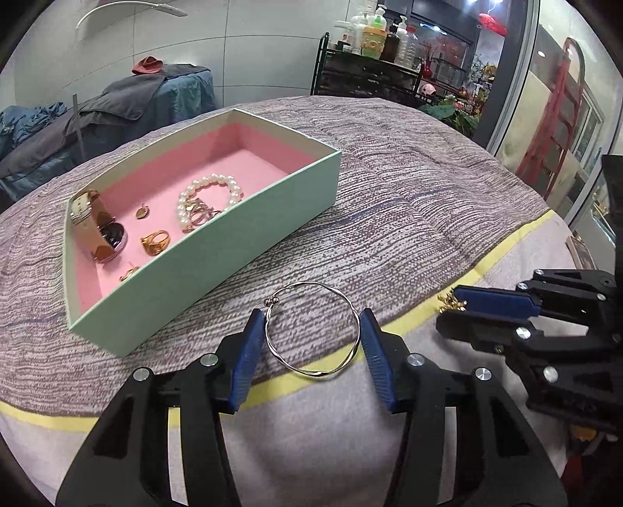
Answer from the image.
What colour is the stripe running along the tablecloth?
Yellow
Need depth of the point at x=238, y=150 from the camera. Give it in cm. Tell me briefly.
Estimated at 24.3cm.
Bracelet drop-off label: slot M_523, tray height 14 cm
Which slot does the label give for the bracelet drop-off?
The label gives slot M_523.
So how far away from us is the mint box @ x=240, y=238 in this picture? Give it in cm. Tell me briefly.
I'd estimate 13.2cm.
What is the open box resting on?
A cloth-covered round table
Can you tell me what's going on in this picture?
Black gripper jaws with blue tips are positioned around a thin silver hoop on a cloth-covered table, beside an open box of jewellery, while another gripper at the right holds a small gold item.
